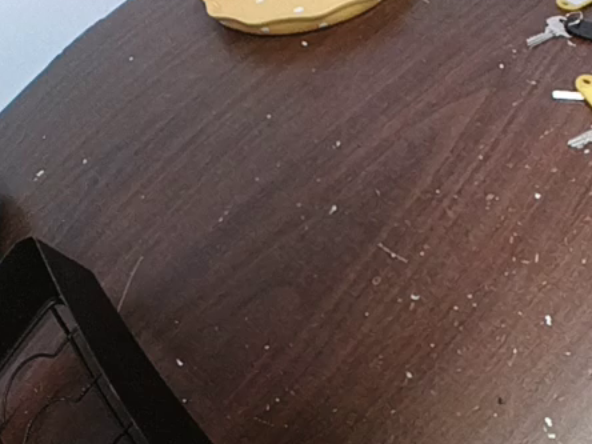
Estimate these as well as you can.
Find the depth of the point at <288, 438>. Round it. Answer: 20 cm
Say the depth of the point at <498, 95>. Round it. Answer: 27 cm
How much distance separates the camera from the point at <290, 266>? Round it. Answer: 24 cm
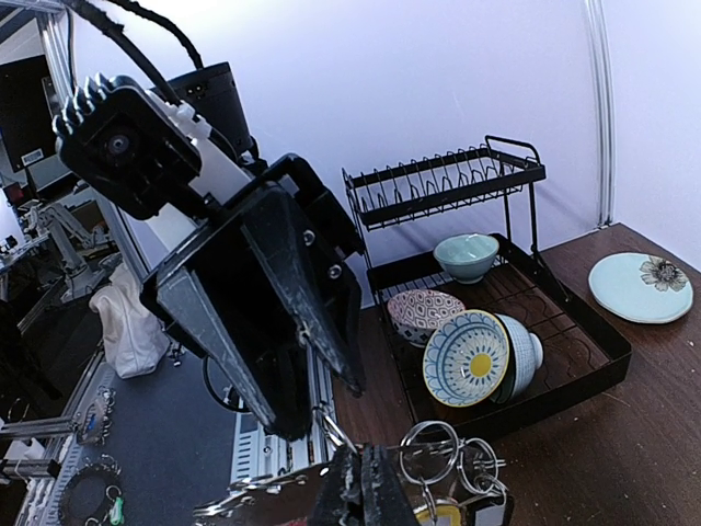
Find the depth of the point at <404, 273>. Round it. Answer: 71 cm
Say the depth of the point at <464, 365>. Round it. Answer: 46 cm
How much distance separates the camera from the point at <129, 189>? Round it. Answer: 11 cm
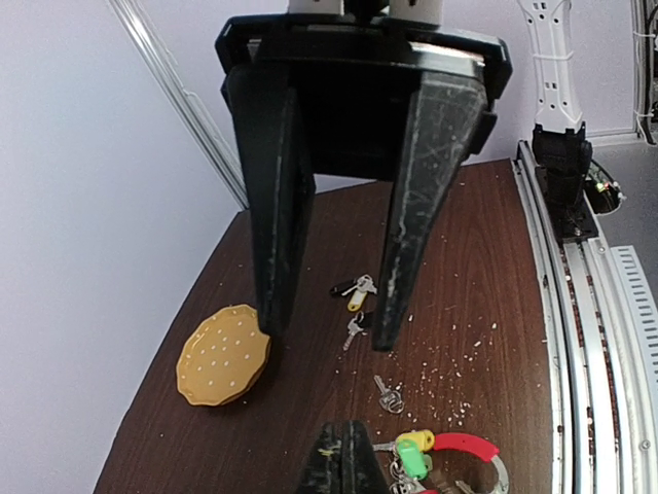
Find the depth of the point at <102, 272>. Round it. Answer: 56 cm
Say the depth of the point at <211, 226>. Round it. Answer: 84 cm
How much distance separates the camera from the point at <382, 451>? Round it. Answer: 35 cm
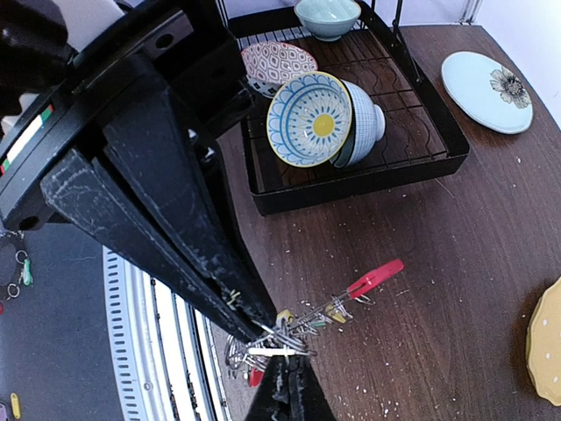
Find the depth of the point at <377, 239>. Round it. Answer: 36 cm
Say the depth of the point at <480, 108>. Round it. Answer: 42 cm
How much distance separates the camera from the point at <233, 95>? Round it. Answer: 12 cm
